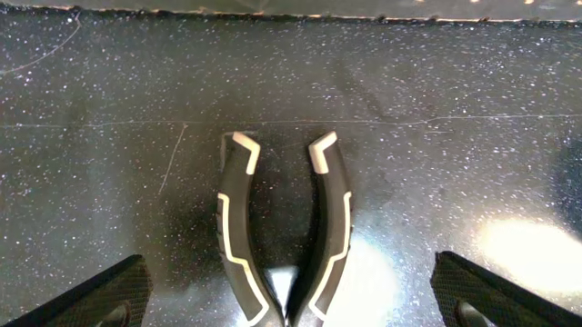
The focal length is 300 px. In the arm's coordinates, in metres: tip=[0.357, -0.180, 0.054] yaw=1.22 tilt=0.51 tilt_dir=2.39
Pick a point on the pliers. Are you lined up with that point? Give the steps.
Pliers: pixel (235, 226)
Where the gripper would land: (272, 242)
Offset right in the picture ~ -0.017 m
Offset up in the picture ~ 0.011 m
Picture right, in the arm's axes = (cos(yaw), sin(yaw)) = (cos(1.22), sin(1.22)) = (0.344, 0.939)
Picture up, in the arm's axes = (-sin(yaw), cos(yaw)) = (-0.939, 0.344)
Move = offset right * picture right + offset up * picture up = -0.017 * (0.344, 0.939) + 0.011 * (-0.939, 0.344) = (-0.016, -0.012) m
Goal = tip + move = (0.357, -0.180) + (-0.016, -0.012) = (0.341, -0.192) m
Distance to move = sqrt((-0.016)**2 + (-0.012)**2) = 0.02000 m
Lined up (within 0.02 m)? 0.02000 >= 0.02, so no
